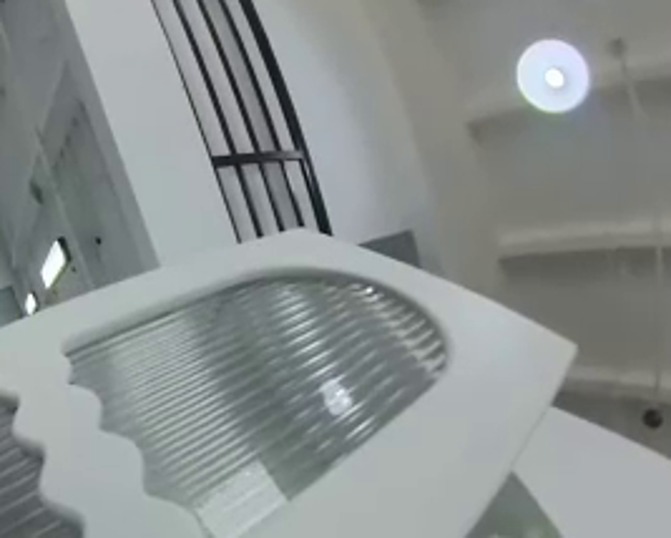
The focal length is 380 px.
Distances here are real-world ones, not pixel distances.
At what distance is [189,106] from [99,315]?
1.954 metres

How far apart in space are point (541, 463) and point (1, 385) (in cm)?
166.5

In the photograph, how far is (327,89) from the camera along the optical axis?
3.141 metres

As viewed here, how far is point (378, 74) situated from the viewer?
3.631 metres

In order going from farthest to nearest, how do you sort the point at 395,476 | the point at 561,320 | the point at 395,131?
the point at 561,320 → the point at 395,131 → the point at 395,476

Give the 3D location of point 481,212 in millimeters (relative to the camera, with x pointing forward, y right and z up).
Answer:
(4516, 1604, 663)

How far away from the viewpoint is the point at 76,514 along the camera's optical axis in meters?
0.099

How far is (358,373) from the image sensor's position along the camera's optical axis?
0.774 ft

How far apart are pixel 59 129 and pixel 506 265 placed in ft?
15.105

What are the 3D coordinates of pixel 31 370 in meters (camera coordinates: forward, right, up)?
(0.163, -0.168, -0.046)

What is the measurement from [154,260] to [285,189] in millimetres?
1108

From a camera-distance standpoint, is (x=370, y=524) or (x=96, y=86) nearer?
(x=370, y=524)

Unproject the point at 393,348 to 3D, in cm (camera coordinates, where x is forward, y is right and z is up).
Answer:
(26.2, 4.0, -5.2)

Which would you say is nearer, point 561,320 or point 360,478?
point 360,478

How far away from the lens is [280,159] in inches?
99.14

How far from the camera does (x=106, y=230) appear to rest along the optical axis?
242.7cm

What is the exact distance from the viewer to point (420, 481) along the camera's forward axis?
0.511ft

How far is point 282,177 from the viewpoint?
8.289 ft

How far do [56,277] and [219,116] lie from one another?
1971 mm

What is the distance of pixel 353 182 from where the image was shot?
10.496 ft

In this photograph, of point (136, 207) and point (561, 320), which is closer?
point (136, 207)

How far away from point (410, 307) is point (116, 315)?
0.215 m

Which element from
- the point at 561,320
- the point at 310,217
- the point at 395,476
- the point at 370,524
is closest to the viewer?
the point at 370,524
